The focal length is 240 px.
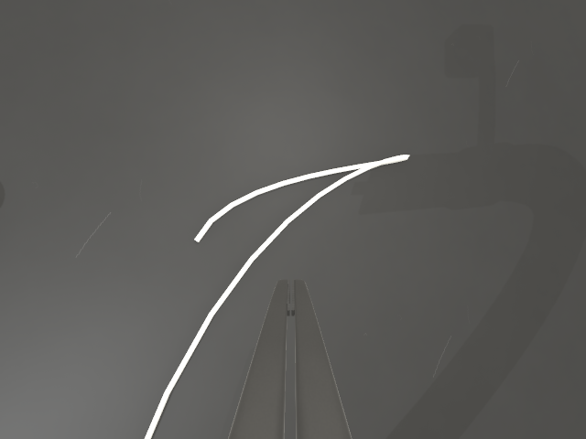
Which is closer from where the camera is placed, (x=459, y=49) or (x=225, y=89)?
(x=225, y=89)

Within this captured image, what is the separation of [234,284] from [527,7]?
0.522 m

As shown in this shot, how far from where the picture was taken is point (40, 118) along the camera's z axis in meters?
0.214

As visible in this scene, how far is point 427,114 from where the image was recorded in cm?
28.4

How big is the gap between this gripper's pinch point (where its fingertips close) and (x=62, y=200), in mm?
218

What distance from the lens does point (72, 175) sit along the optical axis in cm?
21.4

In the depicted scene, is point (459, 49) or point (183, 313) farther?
point (459, 49)

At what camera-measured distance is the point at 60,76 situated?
0.220 m

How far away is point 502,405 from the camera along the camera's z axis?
26.3 cm

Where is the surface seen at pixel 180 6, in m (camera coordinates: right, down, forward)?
(-0.114, -0.217, 0.246)

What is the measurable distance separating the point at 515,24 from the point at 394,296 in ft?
1.302

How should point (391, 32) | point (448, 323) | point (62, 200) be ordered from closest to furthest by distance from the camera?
point (62, 200), point (448, 323), point (391, 32)

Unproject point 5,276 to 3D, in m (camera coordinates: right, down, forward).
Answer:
(-0.235, 0.047, 0.198)

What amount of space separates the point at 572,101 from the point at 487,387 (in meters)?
0.385

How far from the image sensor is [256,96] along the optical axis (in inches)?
9.84

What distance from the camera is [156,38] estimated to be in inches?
9.37

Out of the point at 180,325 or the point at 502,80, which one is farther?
the point at 502,80

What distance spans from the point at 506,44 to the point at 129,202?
0.488 m

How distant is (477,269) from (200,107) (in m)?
0.347

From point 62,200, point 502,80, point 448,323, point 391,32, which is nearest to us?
point 62,200

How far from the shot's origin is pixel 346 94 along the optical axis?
0.268 metres

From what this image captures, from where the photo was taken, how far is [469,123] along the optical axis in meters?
0.293

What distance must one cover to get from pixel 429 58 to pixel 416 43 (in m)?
0.025

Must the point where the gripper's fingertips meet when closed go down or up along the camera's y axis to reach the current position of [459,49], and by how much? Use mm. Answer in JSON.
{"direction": "up", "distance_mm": 249}

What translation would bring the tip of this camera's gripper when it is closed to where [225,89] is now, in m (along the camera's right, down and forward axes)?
(-0.067, -0.169, 0.104)

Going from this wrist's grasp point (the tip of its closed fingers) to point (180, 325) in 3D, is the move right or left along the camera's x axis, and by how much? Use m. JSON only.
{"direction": "left", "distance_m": 0.100}

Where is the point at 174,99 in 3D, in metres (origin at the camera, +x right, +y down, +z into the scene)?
(-0.116, -0.117, 0.235)
